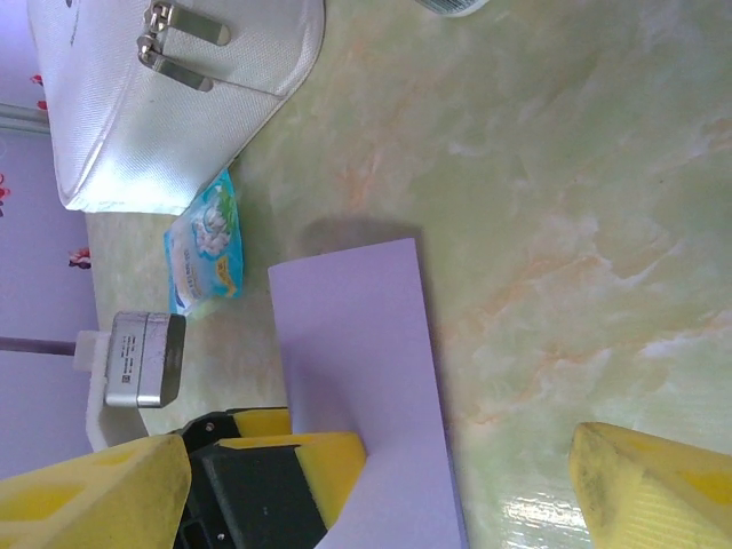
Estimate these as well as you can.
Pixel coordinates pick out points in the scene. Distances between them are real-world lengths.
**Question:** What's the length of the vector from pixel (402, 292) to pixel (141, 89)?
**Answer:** About 7.0 inches apart.

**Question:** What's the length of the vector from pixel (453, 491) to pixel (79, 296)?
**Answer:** About 29.1 inches apart.

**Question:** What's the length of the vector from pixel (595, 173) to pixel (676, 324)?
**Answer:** About 2.2 inches apart.

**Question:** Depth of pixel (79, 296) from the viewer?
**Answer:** I'd estimate 28.7 inches.

